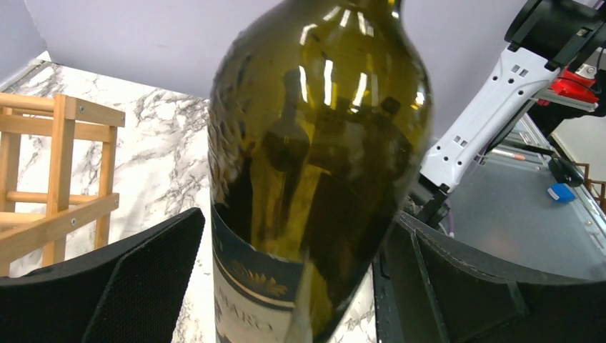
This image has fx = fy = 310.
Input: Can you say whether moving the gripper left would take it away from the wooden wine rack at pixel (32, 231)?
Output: no
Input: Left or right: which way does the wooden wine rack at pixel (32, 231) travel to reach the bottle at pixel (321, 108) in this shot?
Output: right
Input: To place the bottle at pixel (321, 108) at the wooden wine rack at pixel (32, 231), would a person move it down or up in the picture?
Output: down
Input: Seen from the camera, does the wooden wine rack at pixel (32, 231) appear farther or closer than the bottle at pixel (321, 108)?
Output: farther
